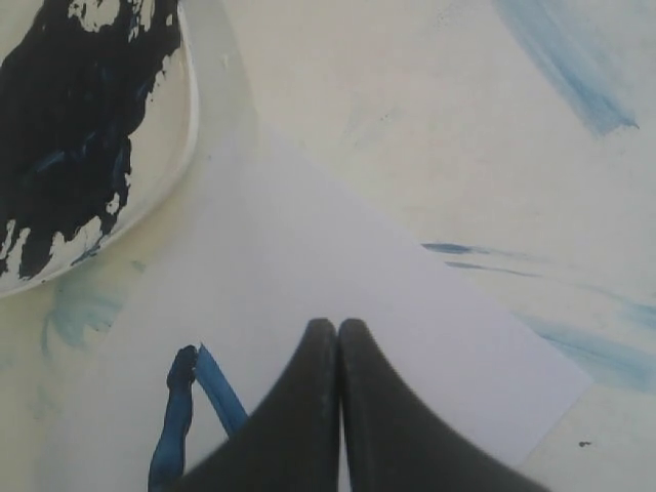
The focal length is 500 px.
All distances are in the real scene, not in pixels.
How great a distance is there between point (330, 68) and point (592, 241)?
0.442ft

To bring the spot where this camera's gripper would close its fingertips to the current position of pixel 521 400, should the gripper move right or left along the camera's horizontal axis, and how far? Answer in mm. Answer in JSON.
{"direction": "right", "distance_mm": 70}

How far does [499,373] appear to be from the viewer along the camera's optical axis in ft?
0.630

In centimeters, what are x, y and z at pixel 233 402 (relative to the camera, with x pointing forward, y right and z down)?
(24.9, -4.6, 8.8)

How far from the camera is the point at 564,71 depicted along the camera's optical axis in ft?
0.624

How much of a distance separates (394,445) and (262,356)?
7.19 inches

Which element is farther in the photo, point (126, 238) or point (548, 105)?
point (126, 238)

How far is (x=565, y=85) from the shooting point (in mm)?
190

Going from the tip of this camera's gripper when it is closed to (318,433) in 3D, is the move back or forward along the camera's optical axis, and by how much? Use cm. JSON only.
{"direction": "back", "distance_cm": 4.8}

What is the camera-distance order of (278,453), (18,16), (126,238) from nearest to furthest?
(278,453), (126,238), (18,16)

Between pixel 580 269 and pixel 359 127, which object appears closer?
pixel 580 269

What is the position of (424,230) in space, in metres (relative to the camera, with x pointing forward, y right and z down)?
(0.210, 0.041, 0.003)

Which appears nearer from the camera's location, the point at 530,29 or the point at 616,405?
the point at 616,405

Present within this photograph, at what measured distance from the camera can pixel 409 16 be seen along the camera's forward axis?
22.1 centimetres

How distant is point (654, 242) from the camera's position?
173mm

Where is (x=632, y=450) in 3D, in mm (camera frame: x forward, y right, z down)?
(171, 103, 76)

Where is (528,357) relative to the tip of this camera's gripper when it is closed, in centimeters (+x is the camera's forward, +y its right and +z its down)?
(6.8, 7.3, 1.6)

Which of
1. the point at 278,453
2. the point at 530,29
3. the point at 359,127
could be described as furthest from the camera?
the point at 359,127

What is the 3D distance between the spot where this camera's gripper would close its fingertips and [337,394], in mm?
28

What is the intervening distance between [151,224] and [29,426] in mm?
159

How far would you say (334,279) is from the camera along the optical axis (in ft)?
0.747

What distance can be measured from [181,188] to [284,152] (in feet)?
0.223

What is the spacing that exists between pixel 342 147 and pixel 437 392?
11.2cm

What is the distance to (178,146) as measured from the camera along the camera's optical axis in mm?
268

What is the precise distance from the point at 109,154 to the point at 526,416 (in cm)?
25.5

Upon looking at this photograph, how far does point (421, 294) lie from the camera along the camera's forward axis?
0.208 m

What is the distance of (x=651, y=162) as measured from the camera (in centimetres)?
17.5
